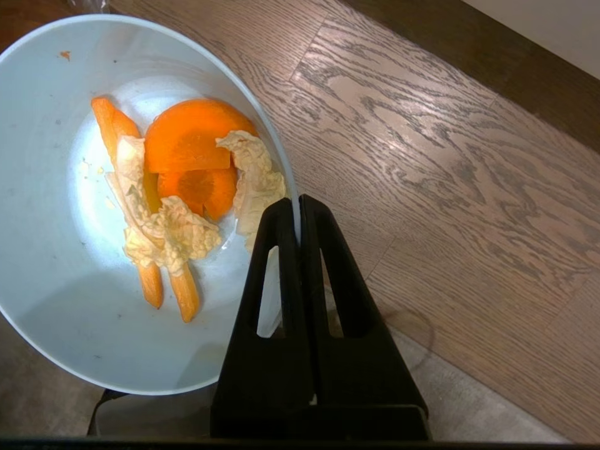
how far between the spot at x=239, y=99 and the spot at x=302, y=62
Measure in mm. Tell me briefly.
approx 594 millimeters
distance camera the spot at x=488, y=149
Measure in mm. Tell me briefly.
Roughly 682 millimeters from the viewpoint.
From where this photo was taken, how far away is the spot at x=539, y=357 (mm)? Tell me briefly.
Roughly 729 millimeters from the viewpoint.
